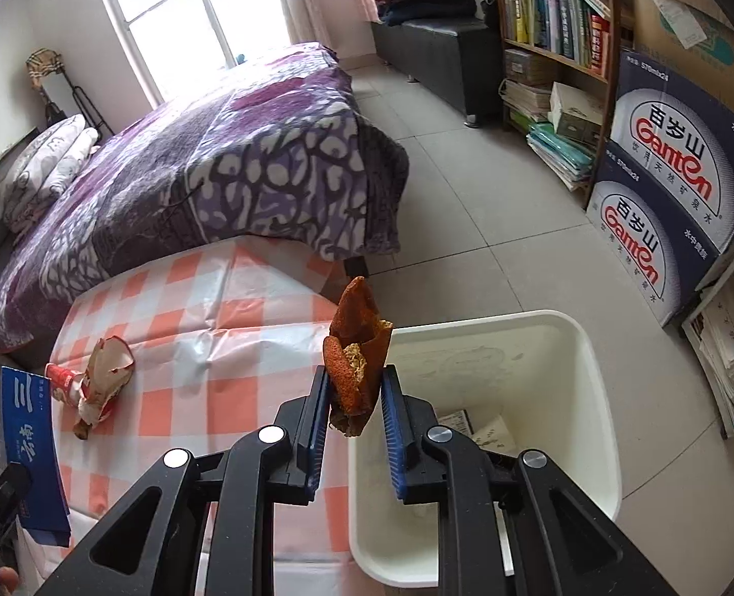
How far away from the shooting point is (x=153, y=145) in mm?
575

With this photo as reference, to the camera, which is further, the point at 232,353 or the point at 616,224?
the point at 616,224

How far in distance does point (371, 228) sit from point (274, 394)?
1.000ft

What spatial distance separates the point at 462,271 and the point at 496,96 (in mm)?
732

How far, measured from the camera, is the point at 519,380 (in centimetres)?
35.4

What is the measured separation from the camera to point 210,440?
247 mm

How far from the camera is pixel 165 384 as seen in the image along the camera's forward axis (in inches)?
11.41

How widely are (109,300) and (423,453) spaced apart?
0.568 metres

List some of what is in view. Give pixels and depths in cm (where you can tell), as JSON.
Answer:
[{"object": "blue carton", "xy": [28, 439]}, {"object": "dried orange peel", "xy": [357, 353], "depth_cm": 11.3}, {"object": "white bin", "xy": [559, 364], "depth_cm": 27.6}, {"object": "purple-covered bed", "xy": [206, 171], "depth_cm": 41.1}]

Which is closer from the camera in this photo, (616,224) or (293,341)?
(293,341)

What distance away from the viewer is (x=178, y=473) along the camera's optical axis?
5.6cm

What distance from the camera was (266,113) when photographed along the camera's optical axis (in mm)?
469

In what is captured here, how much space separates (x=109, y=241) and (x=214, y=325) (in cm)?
35.1

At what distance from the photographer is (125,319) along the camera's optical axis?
1.179 ft

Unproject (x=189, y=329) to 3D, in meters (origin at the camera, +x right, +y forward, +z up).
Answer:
(-0.207, 0.323, -0.037)

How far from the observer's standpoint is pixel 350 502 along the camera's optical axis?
0.200 metres

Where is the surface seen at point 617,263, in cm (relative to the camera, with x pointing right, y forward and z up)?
(59.4, 55.9, 8.3)

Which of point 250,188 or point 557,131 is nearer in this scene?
point 250,188
